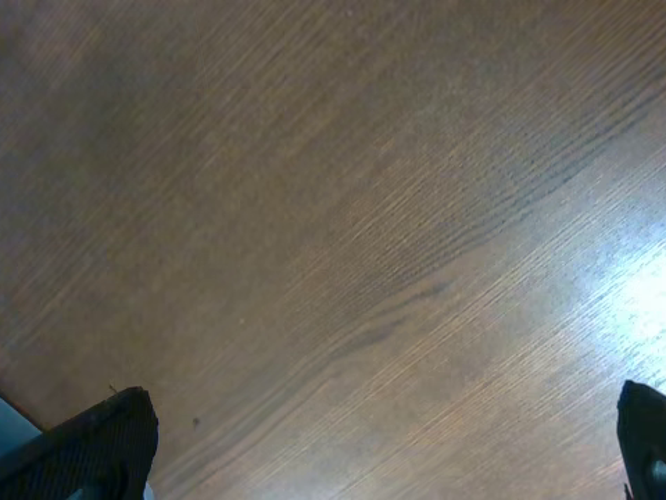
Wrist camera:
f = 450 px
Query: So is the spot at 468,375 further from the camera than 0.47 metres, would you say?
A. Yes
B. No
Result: B
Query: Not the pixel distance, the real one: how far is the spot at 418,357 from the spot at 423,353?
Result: 0.005 metres
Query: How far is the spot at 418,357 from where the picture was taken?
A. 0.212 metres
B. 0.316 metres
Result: B
